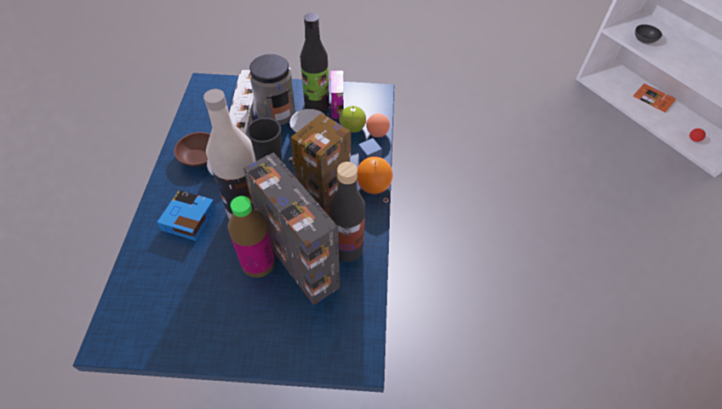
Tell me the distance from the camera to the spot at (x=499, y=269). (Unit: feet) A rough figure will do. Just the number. 6
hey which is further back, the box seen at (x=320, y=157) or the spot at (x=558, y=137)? spot at (x=558, y=137)
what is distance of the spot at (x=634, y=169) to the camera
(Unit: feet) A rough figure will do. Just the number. 7
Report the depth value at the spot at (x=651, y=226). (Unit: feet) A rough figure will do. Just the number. 7
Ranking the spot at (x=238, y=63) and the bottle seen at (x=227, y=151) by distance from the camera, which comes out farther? spot at (x=238, y=63)
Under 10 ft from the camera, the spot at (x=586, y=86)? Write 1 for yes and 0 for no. 1
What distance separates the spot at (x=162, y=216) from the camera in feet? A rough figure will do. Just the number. 3
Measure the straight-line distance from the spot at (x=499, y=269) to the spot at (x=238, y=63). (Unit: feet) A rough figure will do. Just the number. 6
